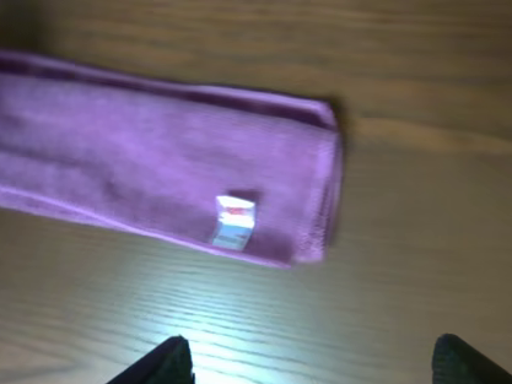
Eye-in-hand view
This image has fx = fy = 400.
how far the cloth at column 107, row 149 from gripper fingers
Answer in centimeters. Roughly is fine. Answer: approx. 25cm
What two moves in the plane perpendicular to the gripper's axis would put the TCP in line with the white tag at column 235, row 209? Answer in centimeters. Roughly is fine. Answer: left by 5cm, then down by 4cm
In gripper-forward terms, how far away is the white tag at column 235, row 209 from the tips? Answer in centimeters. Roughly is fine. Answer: approx. 18cm
